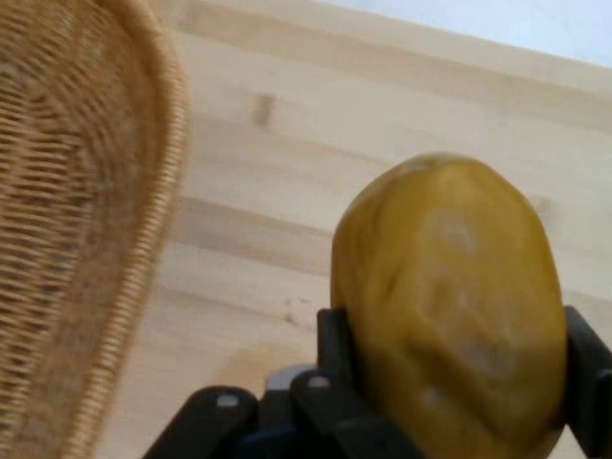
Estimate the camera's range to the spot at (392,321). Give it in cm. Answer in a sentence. From the viewpoint of this photo, the spot at (392,321) is 16 cm away.
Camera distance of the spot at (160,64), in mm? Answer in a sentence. In camera coordinates, the spot at (160,64) has a depth of 328 mm.
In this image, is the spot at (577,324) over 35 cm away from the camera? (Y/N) N
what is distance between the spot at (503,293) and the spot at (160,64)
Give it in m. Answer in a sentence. The 3D distance between the spot at (503,293) and the spot at (160,64) comes to 0.21 m.
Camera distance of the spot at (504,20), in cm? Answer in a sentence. The range from the camera to the spot at (504,20) is 45 cm.
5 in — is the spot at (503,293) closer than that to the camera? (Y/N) N
